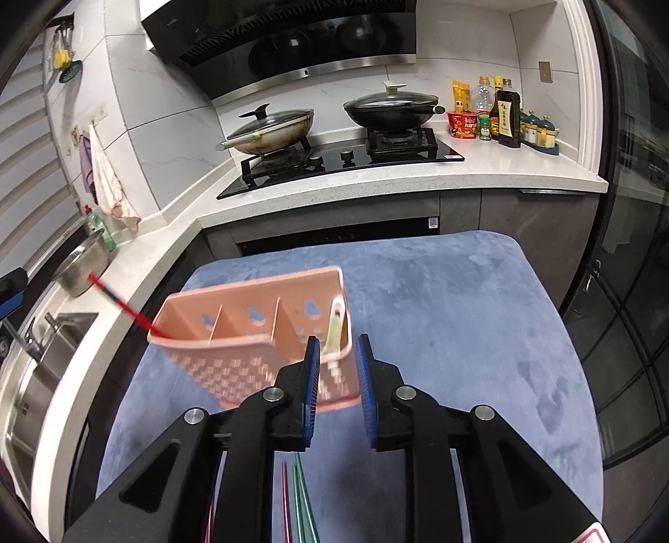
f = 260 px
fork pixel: not in the image
can see the pink utensil holder: yes
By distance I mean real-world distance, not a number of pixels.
pixel x=338, y=375 → pixel x=207, y=194 length: 87.9 cm
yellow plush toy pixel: not found
red chopstick (x, y): x=121, y=303
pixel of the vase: no vase visible
the white utensil range from camera: 23.4 cm
